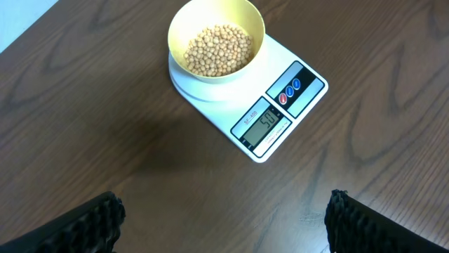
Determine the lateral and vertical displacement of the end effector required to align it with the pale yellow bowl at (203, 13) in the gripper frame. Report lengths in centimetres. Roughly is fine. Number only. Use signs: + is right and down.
(-3, -7)
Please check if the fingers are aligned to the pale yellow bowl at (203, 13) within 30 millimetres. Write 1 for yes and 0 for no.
0
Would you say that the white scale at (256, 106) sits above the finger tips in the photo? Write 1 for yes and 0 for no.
1
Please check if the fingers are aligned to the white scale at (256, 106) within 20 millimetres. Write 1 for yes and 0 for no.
0
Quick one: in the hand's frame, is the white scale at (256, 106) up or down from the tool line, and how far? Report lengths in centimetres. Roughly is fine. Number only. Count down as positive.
4
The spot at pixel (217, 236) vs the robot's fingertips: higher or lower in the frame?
lower
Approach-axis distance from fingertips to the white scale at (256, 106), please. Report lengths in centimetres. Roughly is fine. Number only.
22
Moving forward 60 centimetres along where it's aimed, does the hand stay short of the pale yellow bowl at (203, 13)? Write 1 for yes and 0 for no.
0
